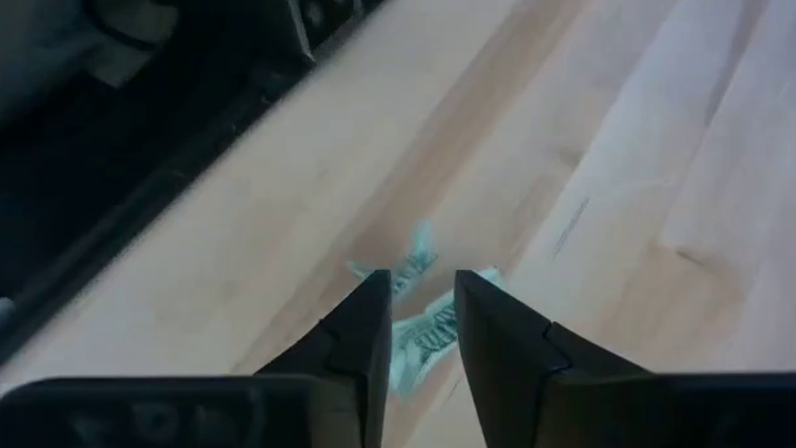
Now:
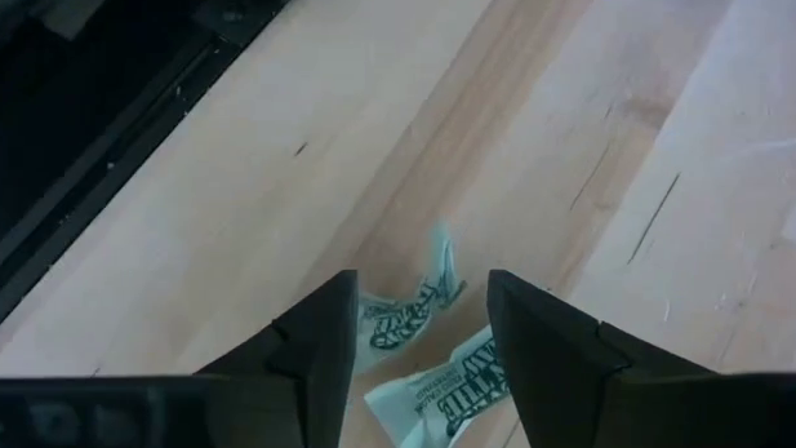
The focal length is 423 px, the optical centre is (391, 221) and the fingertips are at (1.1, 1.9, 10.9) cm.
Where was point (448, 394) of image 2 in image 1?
[422, 334]
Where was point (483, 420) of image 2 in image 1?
[447, 358]
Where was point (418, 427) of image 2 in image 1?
[401, 359]
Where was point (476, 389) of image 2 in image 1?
[443, 331]
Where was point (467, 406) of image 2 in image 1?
[436, 342]
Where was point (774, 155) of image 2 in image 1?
[655, 190]
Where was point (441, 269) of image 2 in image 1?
[421, 250]
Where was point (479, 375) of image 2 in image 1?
[445, 323]
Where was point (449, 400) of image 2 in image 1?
[423, 338]
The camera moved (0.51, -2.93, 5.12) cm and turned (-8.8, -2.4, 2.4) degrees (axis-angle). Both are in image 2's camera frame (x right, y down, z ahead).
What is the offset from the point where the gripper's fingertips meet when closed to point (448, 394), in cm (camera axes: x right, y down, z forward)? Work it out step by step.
Match in image 1: (422, 334)
Lens distortion: small
With the camera's turn undone = (422, 334) rotated by (8.8, 2.4, -2.4) degrees = (442, 265)
Shift in y = 265 - 394 = -129 px
Pixels from centre = 265 - 221 = 44 px
Depth = (focal length * move down - pixels from centre * move ahead) / shift = (423 * (-2.93) - 44 * 5.12) / (-129) = (-1239.39 - 225.28) / (-129) = -1464.67 / (-129) = 11.4 cm
Right of the camera = (x - centre x) * depth / focal length = (448 - 391) * 11.4 / 423 = 1.5 cm
Down from the camera = (y - centre y) * depth / focal length = (394 - 221) * 11.4 / 423 = 4.7 cm
From the fingertips = (right, down, depth) - fingertips = (1.5, 4.7, 11.4) - (1.1, 1.9, 10.9) = (0.4, 2.8, 0.5) cm
Is that point where the fingertips would close? no
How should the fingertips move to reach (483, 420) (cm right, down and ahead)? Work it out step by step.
Match in image 1: (447, 358)
Lens distortion: small
With the camera's turn undone = (447, 358) rotated by (8.8, 2.4, -2.4) degrees = (467, 287)
Shift in y = 287 - 420 = -133 px
Pixels from centre = 287 - 221 = 66 px
Depth = (focal length * move down - pixels from centre * move ahead) / shift = (423 * (-2.93) - 66 * 5.12) / (-133) = (-1239.39 - 337.92) / (-133) = -1577.31 / (-133) = 11.9 cm
Right of the camera = (x - centre x) * depth / focal length = (483 - 391) * 11.9 / 423 = 2.6 cm
Down from the camera = (y - centre y) * depth / focal length = (420 - 221) * 11.9 / 423 = 5.6 cm
From the fingertips = (right, down, depth) - fingertips = (2.6, 5.6, 11.9) - (1.1, 1.9, 10.9) = (1.5, 3.7, 1.0) cm
Is that point where the fingertips would close? no
